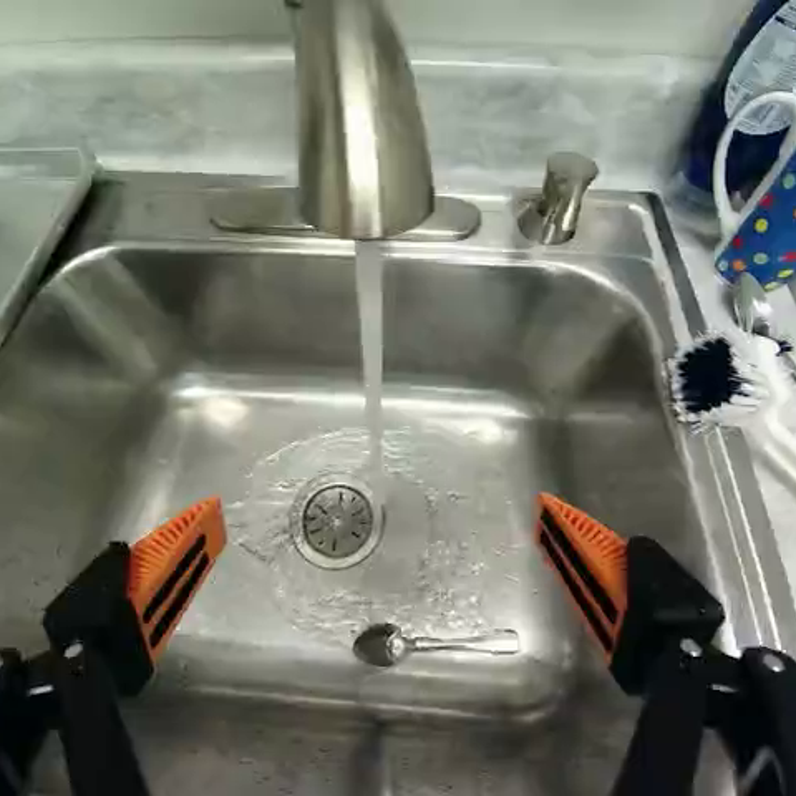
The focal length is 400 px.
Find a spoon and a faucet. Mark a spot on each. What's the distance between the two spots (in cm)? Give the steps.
Spoon: pixel (382, 645), depth ≈ 41.0 cm
Faucet: pixel (367, 189), depth ≈ 13.5 cm
Gap across the image ≈ 31.9 cm
Depth gap = 41.0 − 13.5 = 27.5 cm
Total distance = √(gap across the image² + depth gap²) = √(31.9² + 27.5²) = 42.1 cm
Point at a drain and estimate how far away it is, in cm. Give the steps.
Location: (337, 523)
Edges: (336, 478), (336, 567)
Span in the image = 567 − 478 = 89 px
Real span ≈ 10.2 cm
Depth = focal length × real span / span in the image = 400 × 10.2 / 89 = 45.8 cm
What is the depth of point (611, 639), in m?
0.12
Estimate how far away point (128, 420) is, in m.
0.46
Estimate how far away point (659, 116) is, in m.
0.35
